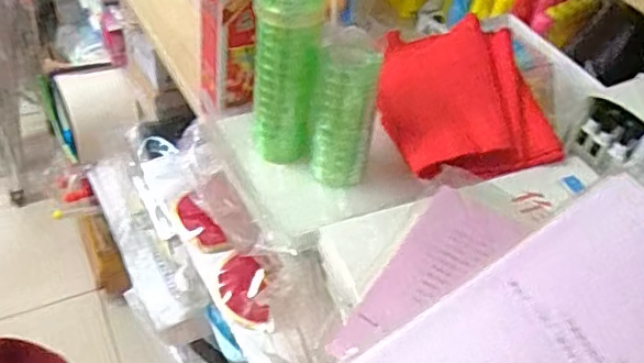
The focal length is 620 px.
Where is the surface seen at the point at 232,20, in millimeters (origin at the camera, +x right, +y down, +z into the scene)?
(-85, -153, 593)

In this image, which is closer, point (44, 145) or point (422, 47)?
point (422, 47)

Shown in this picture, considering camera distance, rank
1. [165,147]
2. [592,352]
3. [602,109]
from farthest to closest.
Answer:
[165,147], [602,109], [592,352]

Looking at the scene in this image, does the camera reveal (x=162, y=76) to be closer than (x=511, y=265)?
No

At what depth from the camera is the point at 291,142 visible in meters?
0.58

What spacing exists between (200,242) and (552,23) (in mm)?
512

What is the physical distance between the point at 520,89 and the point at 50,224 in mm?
1662

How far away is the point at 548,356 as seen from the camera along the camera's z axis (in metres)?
0.27

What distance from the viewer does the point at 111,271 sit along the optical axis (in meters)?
1.55

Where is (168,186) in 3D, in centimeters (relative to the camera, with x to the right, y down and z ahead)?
(-22.7, 0.7, 92.4)

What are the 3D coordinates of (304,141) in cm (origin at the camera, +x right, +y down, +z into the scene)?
(-1.6, -3.7, 58.2)

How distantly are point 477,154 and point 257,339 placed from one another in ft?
1.06

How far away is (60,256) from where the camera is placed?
1880mm

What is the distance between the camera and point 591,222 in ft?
0.98

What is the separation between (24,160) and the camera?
6.653 ft

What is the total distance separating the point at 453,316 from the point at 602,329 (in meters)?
0.07

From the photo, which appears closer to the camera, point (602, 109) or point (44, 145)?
point (602, 109)

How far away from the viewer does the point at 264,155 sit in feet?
1.98

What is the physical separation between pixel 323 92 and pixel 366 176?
9.7cm

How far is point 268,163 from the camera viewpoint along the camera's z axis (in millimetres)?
600

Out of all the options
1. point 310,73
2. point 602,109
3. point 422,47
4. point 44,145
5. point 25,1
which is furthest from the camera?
point 44,145

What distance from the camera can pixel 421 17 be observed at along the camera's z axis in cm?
89.5

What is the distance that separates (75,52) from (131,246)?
63.0 centimetres
